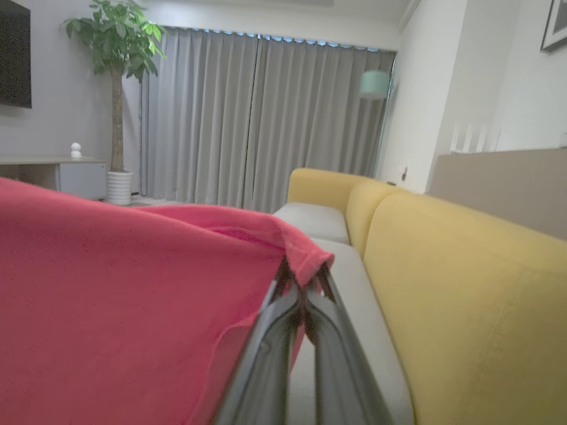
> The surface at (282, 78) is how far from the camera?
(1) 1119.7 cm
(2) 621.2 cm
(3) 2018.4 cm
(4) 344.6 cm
4
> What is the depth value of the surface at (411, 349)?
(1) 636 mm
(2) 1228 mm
1
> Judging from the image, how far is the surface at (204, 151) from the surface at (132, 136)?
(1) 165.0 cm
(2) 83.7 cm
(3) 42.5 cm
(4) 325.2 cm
2
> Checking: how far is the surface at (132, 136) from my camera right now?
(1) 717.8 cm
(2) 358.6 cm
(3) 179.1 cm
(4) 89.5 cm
2
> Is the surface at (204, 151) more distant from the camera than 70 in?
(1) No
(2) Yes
2
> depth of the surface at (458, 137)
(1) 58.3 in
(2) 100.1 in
1
